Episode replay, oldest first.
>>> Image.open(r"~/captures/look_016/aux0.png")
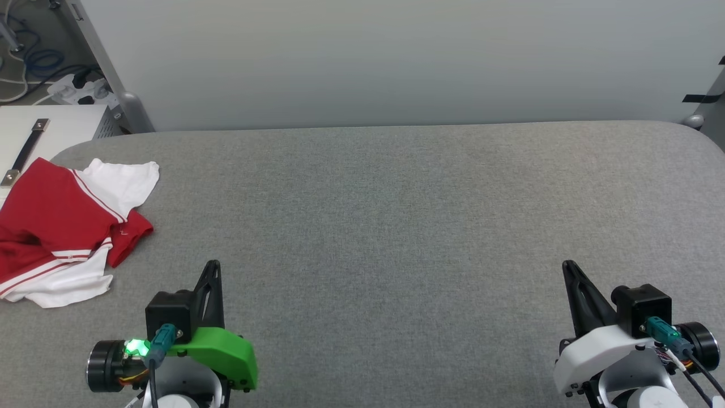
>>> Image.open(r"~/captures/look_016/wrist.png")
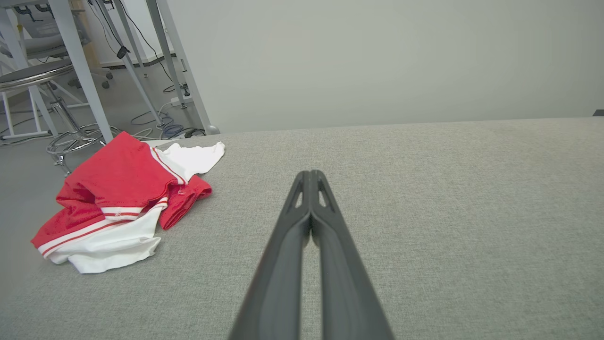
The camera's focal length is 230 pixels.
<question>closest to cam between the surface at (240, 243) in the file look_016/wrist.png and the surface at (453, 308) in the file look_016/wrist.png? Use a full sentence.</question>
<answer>Between the surface at (240, 243) in the file look_016/wrist.png and the surface at (453, 308) in the file look_016/wrist.png, the one closer to the camera is the surface at (453, 308) in the file look_016/wrist.png.</answer>
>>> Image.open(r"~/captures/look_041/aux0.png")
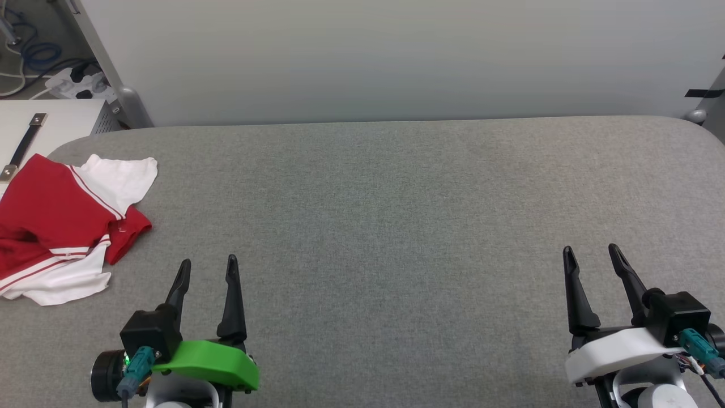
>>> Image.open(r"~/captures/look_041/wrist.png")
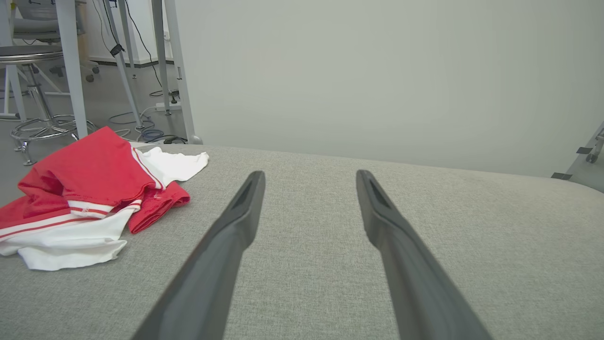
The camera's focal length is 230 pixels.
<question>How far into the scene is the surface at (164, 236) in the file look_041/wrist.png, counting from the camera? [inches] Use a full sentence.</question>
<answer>Seen from the camera, the surface at (164, 236) in the file look_041/wrist.png lies at a depth of 10.4 in.</answer>
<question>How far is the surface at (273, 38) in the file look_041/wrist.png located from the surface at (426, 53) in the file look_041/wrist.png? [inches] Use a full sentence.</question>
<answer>From the surface at (273, 38) in the file look_041/wrist.png to the surface at (426, 53) in the file look_041/wrist.png it is 15.0 in.</answer>
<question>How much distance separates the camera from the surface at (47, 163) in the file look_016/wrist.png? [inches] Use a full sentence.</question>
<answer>From the look of it, the surface at (47, 163) in the file look_016/wrist.png is 46.8 in from the camera.</answer>
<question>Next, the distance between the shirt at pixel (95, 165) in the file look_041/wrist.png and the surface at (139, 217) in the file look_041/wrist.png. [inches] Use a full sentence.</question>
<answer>Measured point to point, the shirt at pixel (95, 165) in the file look_041/wrist.png and the surface at (139, 217) in the file look_041/wrist.png are 3.7 in apart.</answer>
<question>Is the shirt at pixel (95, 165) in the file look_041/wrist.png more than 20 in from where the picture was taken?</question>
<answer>no</answer>
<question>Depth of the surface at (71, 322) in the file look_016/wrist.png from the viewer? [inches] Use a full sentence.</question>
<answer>In camera coordinates, the surface at (71, 322) in the file look_016/wrist.png has a depth of 8.3 in.</answer>
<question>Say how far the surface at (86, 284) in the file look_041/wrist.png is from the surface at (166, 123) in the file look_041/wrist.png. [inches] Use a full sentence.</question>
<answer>Going straight from the surface at (86, 284) in the file look_041/wrist.png to the surface at (166, 123) in the file look_041/wrist.png covers 55.9 in.</answer>
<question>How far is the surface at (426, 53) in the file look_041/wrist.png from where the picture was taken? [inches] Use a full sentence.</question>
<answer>The image puts the surface at (426, 53) in the file look_041/wrist.png at a depth of 22.0 in.</answer>
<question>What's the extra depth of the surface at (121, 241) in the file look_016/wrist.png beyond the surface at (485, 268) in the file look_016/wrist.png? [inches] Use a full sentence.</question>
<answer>The additional distance from the camera to the surface at (121, 241) in the file look_016/wrist.png, beyond the surface at (485, 268) in the file look_016/wrist.png, is 1.7 in.</answer>
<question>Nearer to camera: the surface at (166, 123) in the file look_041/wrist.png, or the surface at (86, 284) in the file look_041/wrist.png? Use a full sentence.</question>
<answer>Comparing how far the surface at (166, 123) in the file look_041/wrist.png and the surface at (86, 284) in the file look_041/wrist.png are from the camera, the nearer is the surface at (86, 284) in the file look_041/wrist.png.</answer>
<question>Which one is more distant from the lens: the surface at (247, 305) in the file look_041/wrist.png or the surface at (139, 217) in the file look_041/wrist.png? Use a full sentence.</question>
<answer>Between the surface at (247, 305) in the file look_041/wrist.png and the surface at (139, 217) in the file look_041/wrist.png, the more distant from the lens is the surface at (139, 217) in the file look_041/wrist.png.</answer>
